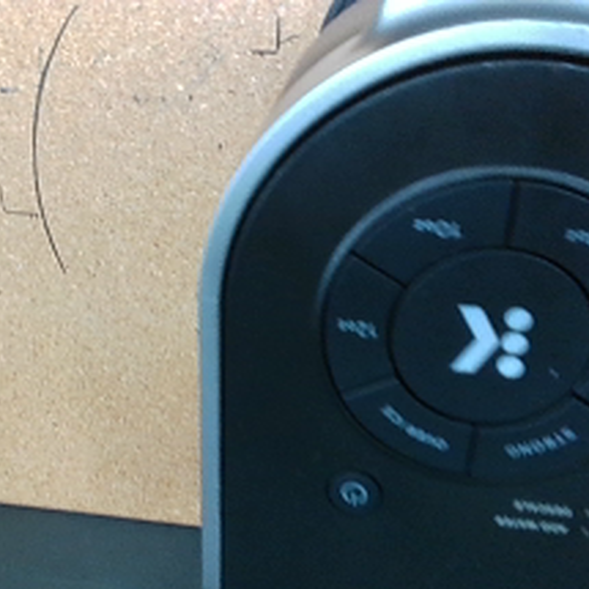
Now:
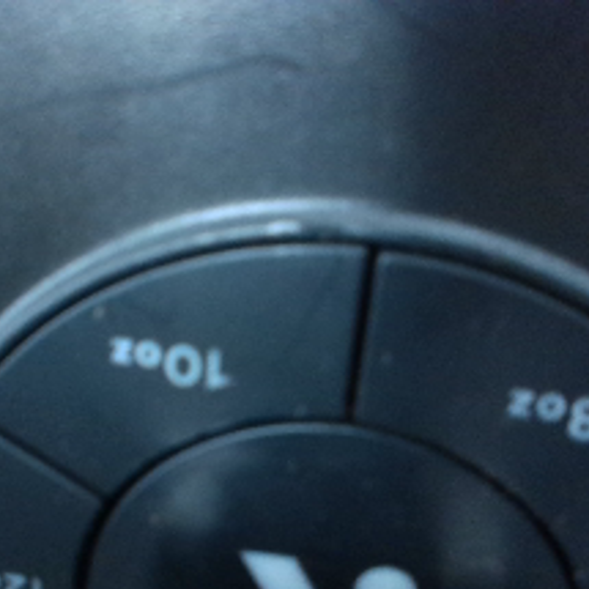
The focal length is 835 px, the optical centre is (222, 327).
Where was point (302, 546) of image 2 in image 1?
[484, 300]
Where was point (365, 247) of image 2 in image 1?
[518, 178]
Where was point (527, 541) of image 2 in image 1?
[579, 292]
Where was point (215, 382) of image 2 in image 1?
[456, 235]
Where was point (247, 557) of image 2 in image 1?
[460, 307]
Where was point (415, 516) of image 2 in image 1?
[534, 285]
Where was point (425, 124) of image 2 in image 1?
[541, 133]
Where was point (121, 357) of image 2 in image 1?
[417, 226]
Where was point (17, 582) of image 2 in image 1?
[363, 326]
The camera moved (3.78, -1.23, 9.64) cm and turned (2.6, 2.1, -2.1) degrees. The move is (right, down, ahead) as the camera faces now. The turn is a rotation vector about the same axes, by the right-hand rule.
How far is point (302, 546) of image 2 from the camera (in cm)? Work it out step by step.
Match in image 1: (484, 300)
Lens distortion: small
Corrected for the turn = (484, 300) rotated by (-2.6, -2.1, 2.1) degrees = (451, 347)
Parallax in y = 347 − 546 = -199 px
Pixels from centre = 347 − 327 = 20 px
Depth = (focal length × move down − pixels from centre × move ahead) ÷ parallax = (835 × (-1.23) − 20 × 9.64) ÷ (-199) = (-1027.05 − 192.8) ÷ (-199) = -1219.85 ÷ (-199) = 6.1 cm
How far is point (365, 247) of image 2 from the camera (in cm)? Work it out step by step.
Match in image 1: (518, 178)
Lens distortion: small
Corrected for the turn = (518, 178) rotated by (-2.6, -2.1, 2.1) degrees = (487, 229)
Parallax in x = 487 − 365 = 122 px
Pixels from centre = 487 − 222 = 265 px
Depth = (focal length × move right − pixels from centre × move ahead) ÷ parallax = (835 × 3.78 − 265 × 9.64) ÷ 122 = (3156.3 − 2554.6) ÷ 122 = 601.7 ÷ 122 = 4.9 cm
